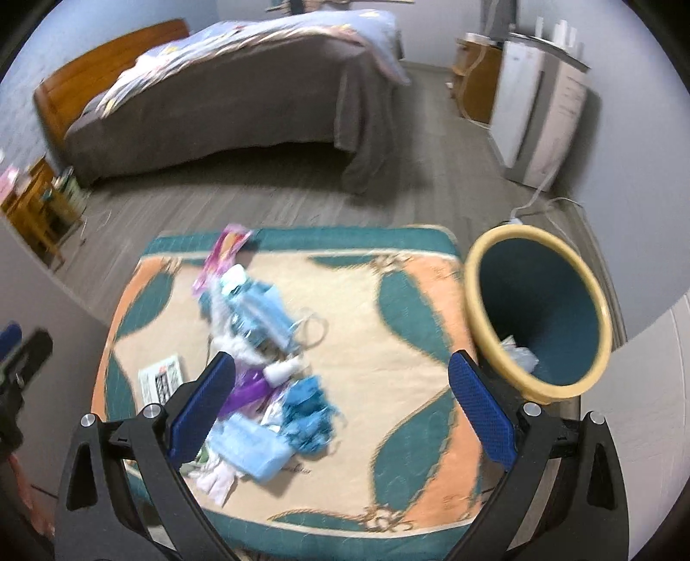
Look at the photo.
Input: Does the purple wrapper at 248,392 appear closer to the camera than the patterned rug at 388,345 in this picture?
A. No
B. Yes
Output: B
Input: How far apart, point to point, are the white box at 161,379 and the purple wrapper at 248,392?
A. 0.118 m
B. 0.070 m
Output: A
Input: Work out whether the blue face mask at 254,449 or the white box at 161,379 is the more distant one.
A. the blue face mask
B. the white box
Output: B
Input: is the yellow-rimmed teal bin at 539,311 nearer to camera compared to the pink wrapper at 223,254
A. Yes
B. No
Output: B
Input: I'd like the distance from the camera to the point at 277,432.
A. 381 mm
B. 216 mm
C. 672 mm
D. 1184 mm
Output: B
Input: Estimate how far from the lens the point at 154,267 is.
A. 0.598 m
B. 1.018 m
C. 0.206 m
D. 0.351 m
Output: D
